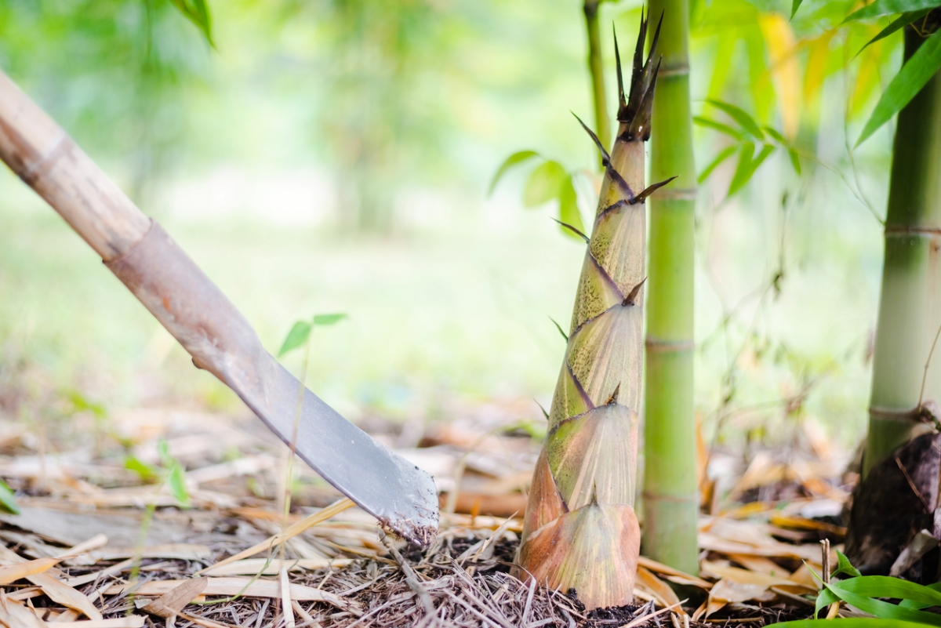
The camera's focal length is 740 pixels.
**Question:** At what distance from the camera does the small green seedling at 305,331 appear? Use a full sentence.
**Answer:** Along the camera's viewing axis, the small green seedling at 305,331 is 55.5 centimetres out.

**Question:** How do the green bamboo leaf cluster at 744,145 and the pointed spiky tip at 641,85 compare, which is closer to the camera? Use a full sentence.
**Answer:** Between the pointed spiky tip at 641,85 and the green bamboo leaf cluster at 744,145, the nearer to the camera turns out to be the pointed spiky tip.

**Question:** Say the depth of pixel 683,524. Use a full sentence.
**Answer:** From the viewpoint of this photo, pixel 683,524 is 61.3 centimetres away.

